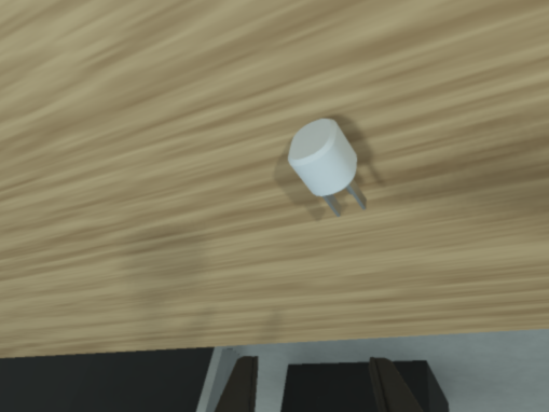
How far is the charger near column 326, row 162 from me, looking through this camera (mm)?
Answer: 160 mm
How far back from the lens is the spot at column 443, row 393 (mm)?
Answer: 2081 mm
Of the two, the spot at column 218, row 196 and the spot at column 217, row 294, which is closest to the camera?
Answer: the spot at column 218, row 196
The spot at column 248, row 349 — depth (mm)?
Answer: 2094 mm
